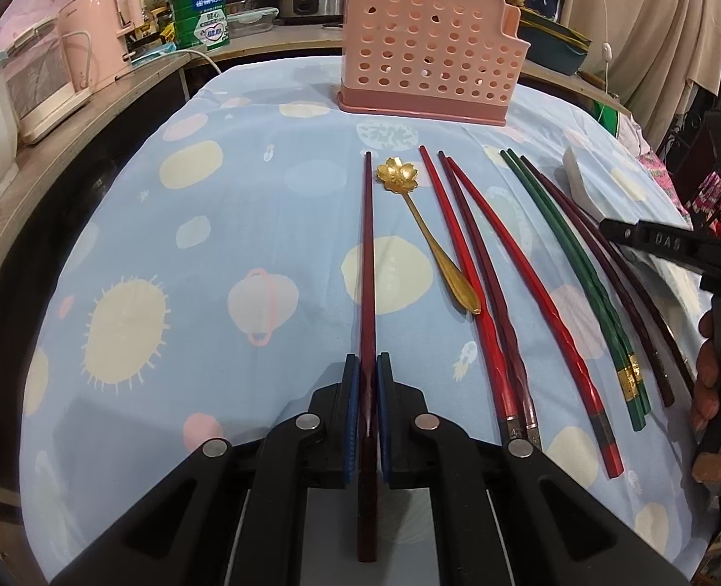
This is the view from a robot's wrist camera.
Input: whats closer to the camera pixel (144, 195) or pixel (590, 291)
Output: Pixel (590, 291).
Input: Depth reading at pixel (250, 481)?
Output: About 0.064 m.
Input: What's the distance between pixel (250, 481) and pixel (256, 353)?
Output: About 0.066 m.
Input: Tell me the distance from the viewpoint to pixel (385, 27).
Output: About 0.181 m.
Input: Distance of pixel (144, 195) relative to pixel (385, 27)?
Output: About 0.236 m.
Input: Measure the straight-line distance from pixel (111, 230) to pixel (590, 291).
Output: About 0.323 m.
